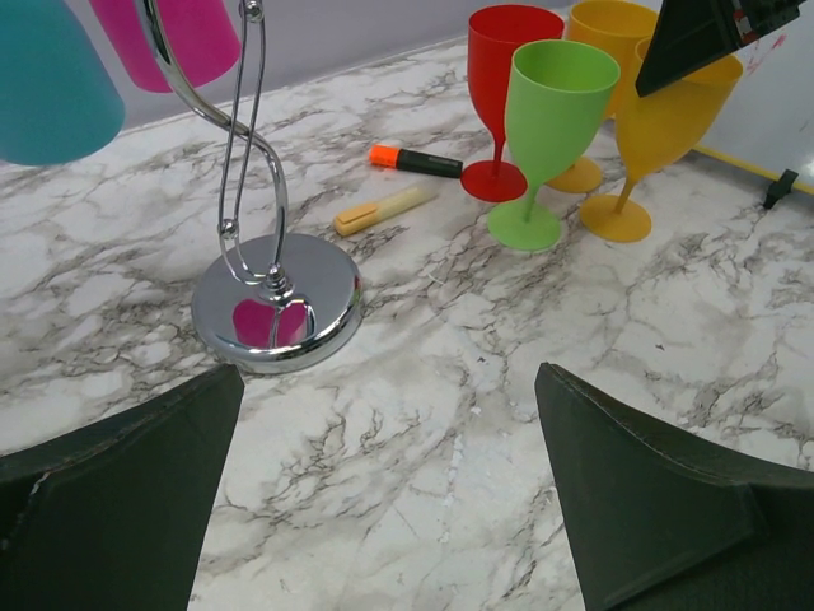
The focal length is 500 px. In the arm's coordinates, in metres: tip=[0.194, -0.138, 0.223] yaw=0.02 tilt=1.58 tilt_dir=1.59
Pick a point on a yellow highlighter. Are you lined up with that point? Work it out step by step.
Yellow highlighter: pixel (372, 213)
Where the gripper would land, going straight down: (394, 563)
Gap right in the image ≈ -0.029 m
Gap up in the image ≈ 0.318 m
Image right, in the arm's axes = (cos(yaw), sin(yaw)) = (cos(0.02), sin(0.02)) = (1.000, 0.020)
Image up, in the arm's axes = (-sin(yaw), cos(yaw)) = (-0.020, 1.000)
Move = gap right × image right + gap up × image up = -0.029 × (1.000, 0.020) + 0.318 × (-0.020, 1.000) = (-0.035, 0.317) m
Goal = tip + move = (0.194, -0.138) + (-0.035, 0.317) = (0.159, 0.179) m
Length of the move = √((-0.035)² + 0.317²) = 0.319 m
Lined up (within 0.02 m)? 0.319 ≥ 0.02, so no
